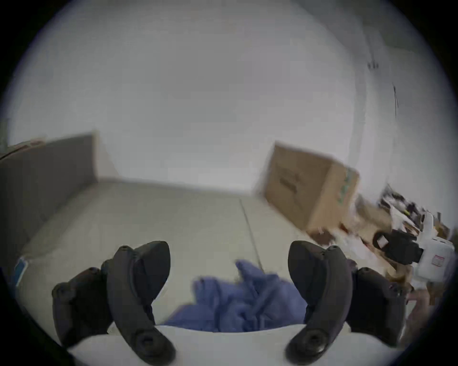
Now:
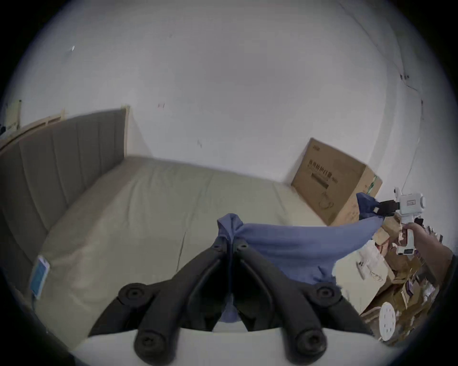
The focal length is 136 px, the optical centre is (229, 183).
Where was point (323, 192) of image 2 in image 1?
[293, 196]
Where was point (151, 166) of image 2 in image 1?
[119, 187]
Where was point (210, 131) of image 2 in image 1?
[171, 150]
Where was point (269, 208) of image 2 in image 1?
[232, 219]
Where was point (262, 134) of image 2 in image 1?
[222, 147]
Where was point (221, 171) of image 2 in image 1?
[187, 188]
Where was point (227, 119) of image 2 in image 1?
[186, 136]
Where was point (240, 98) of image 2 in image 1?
[197, 115]
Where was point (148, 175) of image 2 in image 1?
[115, 195]
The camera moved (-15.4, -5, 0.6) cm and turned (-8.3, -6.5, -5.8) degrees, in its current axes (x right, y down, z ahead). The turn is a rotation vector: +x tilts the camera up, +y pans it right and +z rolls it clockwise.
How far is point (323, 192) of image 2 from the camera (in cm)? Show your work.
In image 1: (293, 196)
Lens distortion: too large to triangulate
Estimated depth ≈ 85.6 cm
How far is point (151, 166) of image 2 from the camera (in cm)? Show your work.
In image 1: (119, 187)
Lens distortion: too large to triangulate
Estimated depth ≈ 89.5 cm
